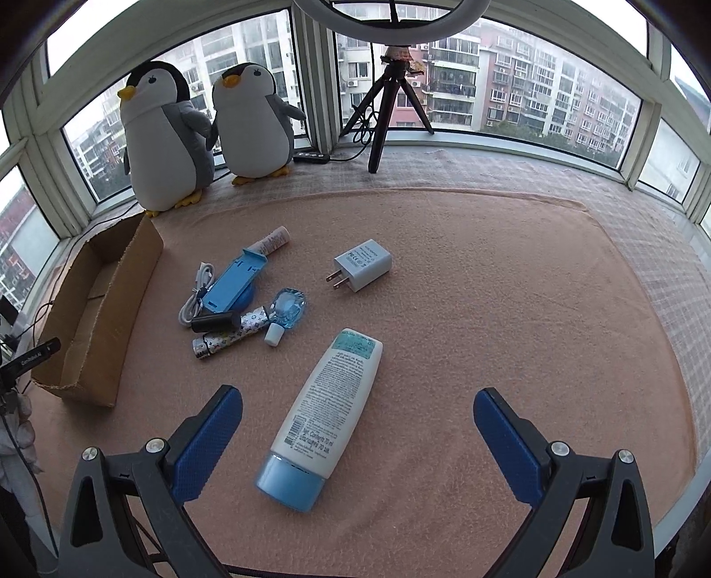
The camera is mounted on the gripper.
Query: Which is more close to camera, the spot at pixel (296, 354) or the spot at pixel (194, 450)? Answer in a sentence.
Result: Pretty sure it's the spot at pixel (194, 450).
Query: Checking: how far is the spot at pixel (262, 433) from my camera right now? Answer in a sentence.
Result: It's roughly 7.5 inches from the lens.
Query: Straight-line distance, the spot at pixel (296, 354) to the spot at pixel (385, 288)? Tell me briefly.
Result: Straight line: 4.1 inches.
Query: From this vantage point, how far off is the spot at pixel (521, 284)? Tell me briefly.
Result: 10.2 inches.
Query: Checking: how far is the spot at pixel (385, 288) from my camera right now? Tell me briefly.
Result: Close to 10.4 inches.
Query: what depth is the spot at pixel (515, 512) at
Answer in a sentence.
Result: The spot at pixel (515, 512) sits about 5.5 inches away.
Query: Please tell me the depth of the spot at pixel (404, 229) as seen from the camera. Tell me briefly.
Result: Estimated at 12.3 inches.
